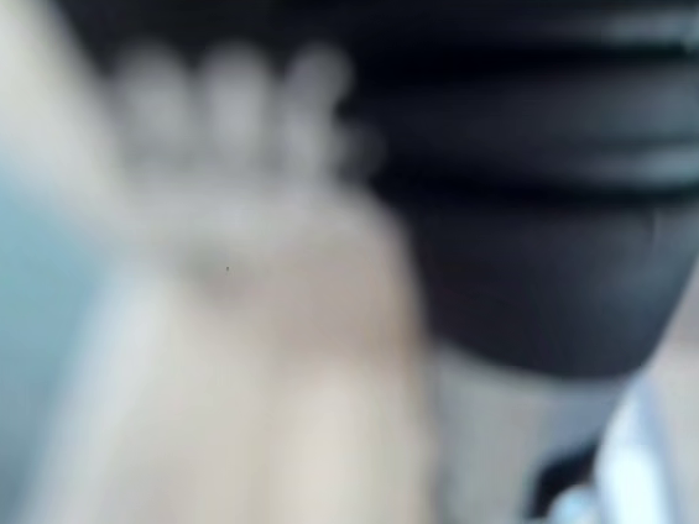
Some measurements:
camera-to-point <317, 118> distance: 12 cm
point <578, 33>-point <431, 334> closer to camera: Point <578, 33>
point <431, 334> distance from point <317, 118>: 8 cm
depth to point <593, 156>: 7 cm
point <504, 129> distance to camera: 8 cm
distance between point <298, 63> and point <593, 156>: 8 cm
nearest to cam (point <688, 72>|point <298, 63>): Point <688, 72>
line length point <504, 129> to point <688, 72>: 4 cm
